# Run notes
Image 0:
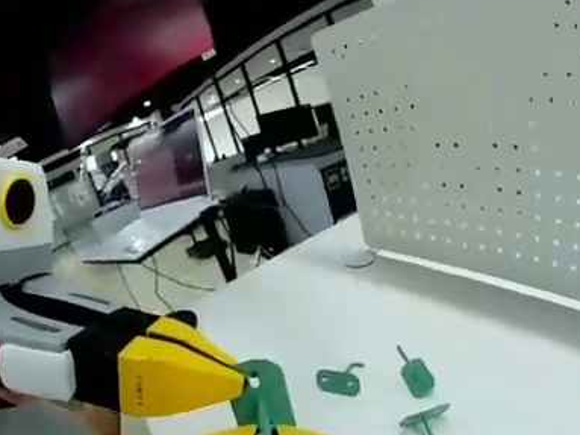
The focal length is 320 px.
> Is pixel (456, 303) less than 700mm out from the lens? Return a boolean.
true
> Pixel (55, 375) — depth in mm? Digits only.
71
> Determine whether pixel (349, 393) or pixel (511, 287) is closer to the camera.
pixel (349, 393)
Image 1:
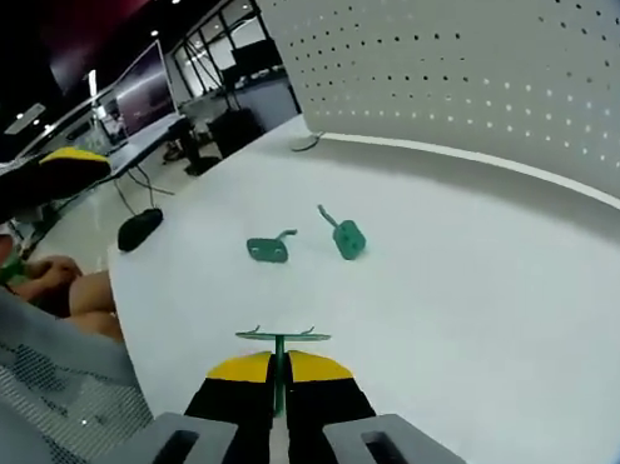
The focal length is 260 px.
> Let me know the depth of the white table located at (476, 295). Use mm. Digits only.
160
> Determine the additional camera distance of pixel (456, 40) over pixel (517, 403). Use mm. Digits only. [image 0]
98
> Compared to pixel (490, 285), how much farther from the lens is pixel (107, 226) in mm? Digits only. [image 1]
2647
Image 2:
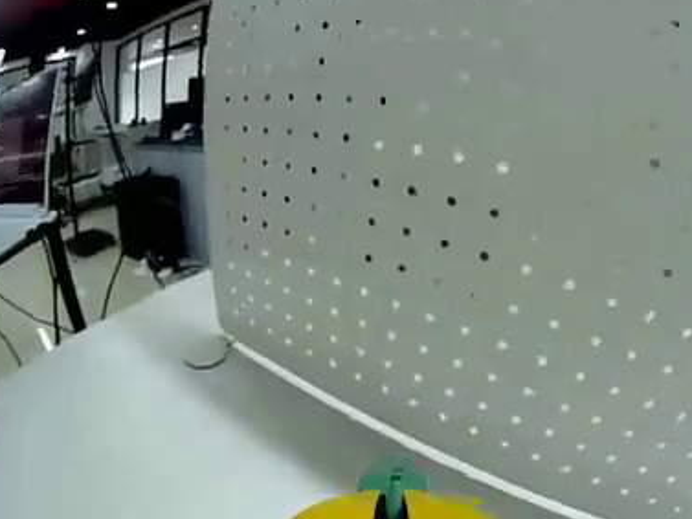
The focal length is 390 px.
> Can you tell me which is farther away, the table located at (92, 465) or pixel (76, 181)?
pixel (76, 181)
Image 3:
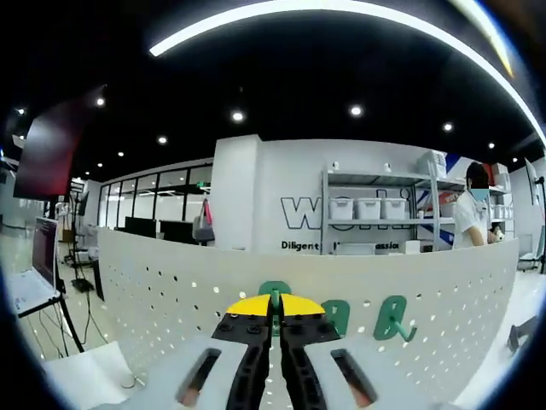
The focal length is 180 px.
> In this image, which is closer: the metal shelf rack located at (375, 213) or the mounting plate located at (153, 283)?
mounting plate
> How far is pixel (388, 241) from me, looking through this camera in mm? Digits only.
2220
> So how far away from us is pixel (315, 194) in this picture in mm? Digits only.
2563
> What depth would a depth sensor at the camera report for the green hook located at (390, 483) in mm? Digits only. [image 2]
118
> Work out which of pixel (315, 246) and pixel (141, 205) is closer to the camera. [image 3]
pixel (315, 246)
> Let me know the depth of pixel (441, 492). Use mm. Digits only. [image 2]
251
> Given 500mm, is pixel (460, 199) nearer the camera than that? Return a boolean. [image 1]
true
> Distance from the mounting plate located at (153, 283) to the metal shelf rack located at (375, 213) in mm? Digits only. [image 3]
2109
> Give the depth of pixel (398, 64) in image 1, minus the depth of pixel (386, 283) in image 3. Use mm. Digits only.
152
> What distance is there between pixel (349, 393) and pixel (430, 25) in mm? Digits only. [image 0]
409
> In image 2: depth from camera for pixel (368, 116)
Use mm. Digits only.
231
